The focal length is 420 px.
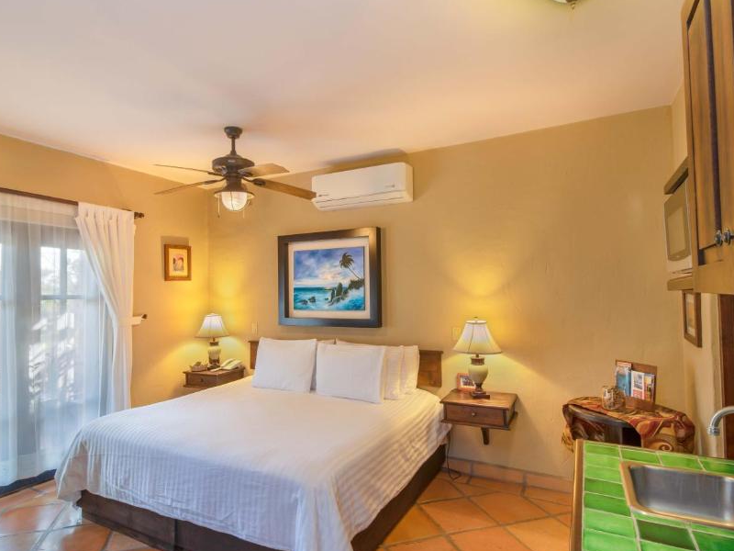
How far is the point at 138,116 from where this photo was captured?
2.68 metres

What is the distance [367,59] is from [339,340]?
2420 mm

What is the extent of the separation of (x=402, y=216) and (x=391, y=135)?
2.41ft

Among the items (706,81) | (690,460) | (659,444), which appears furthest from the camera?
(659,444)

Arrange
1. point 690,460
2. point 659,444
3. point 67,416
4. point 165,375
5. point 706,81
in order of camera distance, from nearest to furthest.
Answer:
point 706,81 < point 690,460 < point 659,444 < point 67,416 < point 165,375

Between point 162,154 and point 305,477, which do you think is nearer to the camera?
point 305,477

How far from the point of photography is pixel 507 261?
10.8 ft

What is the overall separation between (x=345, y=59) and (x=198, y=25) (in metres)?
0.69

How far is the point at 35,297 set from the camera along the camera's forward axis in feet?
9.81

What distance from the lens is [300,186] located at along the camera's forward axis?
4.06 metres

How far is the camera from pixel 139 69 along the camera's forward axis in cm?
211

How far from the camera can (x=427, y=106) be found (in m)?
2.70

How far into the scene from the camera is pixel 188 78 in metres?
2.23

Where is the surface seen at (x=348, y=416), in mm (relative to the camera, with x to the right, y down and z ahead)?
(-130, 910, 2735)

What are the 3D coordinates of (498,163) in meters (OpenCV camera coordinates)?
(1.00, -0.86, 3.34)

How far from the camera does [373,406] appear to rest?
9.83 ft

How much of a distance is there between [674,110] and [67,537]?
4511 mm

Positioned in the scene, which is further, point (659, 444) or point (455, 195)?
point (455, 195)

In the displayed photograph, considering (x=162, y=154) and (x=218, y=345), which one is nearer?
(x=162, y=154)

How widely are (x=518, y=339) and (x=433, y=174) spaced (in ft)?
4.84

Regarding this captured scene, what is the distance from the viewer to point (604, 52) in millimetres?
2187

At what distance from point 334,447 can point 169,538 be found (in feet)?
3.51

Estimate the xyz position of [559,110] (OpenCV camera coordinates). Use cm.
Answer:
(126, -109, 290)
